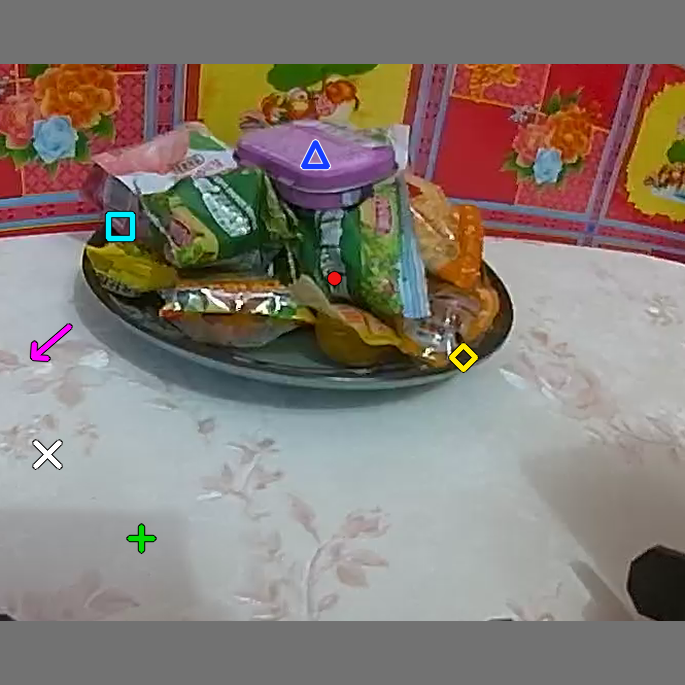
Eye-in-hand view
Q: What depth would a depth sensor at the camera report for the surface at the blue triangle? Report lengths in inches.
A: 8.9in
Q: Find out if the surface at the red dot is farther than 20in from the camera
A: no
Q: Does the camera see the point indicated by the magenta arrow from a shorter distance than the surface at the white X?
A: no
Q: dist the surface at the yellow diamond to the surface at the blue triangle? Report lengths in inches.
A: 3.6in
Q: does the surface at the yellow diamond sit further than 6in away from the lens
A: yes
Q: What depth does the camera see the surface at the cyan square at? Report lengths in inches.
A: 9.4in
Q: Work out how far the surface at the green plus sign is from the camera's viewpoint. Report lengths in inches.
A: 5.9in
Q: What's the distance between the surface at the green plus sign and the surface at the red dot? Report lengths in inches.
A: 4.2in
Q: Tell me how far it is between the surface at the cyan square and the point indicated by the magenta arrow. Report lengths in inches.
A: 2.6in
